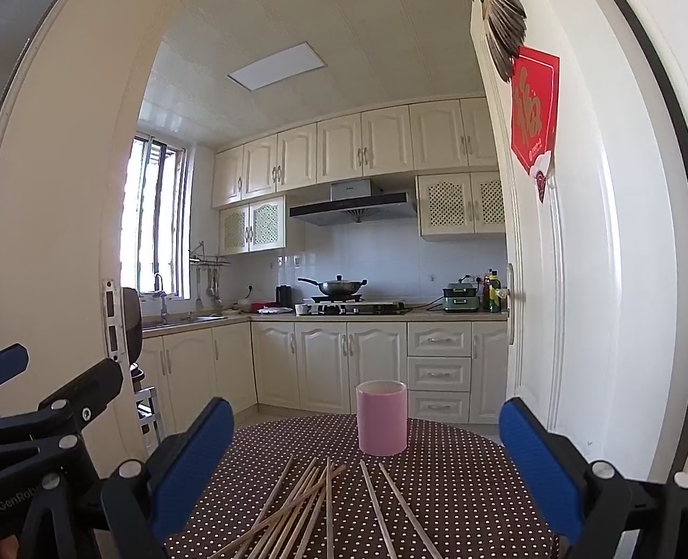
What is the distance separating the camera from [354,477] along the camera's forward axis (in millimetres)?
395

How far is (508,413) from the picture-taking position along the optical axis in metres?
0.096

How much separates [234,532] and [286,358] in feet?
6.647

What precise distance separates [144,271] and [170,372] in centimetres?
94.9

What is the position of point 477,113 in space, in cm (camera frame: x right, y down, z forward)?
(86.6, -113.3, 190.5)

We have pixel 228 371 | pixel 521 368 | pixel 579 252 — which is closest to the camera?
pixel 579 252

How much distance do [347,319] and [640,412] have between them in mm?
1872

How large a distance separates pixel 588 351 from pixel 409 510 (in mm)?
361

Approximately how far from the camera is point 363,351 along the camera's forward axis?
203.9cm

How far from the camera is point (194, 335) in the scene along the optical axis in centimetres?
185.1

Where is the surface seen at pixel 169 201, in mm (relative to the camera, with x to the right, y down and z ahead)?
(-1450, -668, 2454)

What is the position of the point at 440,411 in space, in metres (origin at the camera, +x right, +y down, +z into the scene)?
(0.584, 0.796, 1.851)

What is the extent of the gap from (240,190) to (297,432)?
8.027ft

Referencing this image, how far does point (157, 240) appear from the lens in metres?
2.302

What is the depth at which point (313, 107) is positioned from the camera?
2.194 metres

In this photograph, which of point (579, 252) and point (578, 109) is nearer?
point (578, 109)

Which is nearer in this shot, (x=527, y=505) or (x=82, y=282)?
(x=527, y=505)

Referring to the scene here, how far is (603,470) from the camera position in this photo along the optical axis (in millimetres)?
57

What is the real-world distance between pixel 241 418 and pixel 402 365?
3.880ft

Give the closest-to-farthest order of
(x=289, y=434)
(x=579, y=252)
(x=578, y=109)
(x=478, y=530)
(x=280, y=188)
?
(x=478, y=530), (x=578, y=109), (x=579, y=252), (x=289, y=434), (x=280, y=188)

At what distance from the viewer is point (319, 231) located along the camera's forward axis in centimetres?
271.3

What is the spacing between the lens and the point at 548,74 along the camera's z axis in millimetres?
434

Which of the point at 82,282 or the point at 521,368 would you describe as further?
the point at 521,368
